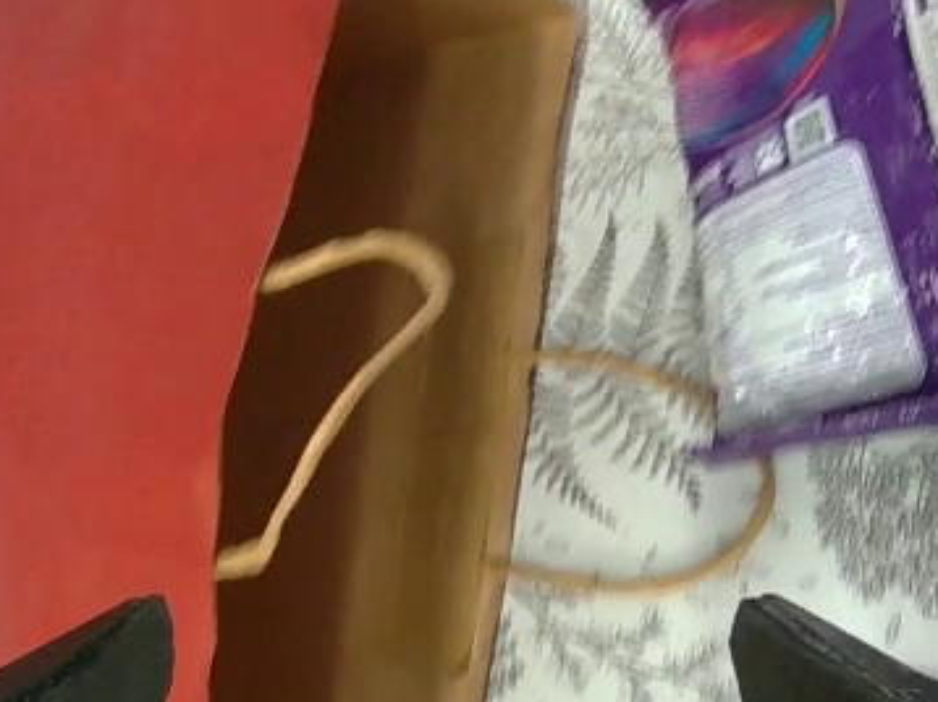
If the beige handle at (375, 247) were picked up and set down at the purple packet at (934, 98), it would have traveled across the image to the right.
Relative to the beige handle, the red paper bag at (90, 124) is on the left in the image.
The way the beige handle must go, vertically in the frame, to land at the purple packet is up.
